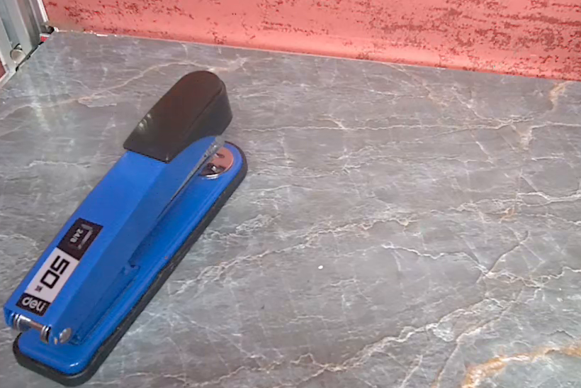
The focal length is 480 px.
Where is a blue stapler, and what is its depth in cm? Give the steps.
Location: (144, 213)
Edges: (87, 195), (176, 264)
Apparent span = √((176 - 87)² + (264 - 195)²) = 113 px
Physical span ≈ 5.3 cm
Depth = focal length × physical span / apparent span = 480 × 5.3 / 113 = 22.5 cm
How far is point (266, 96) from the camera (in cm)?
36.0
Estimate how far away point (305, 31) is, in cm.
43.4
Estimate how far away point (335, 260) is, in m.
0.257
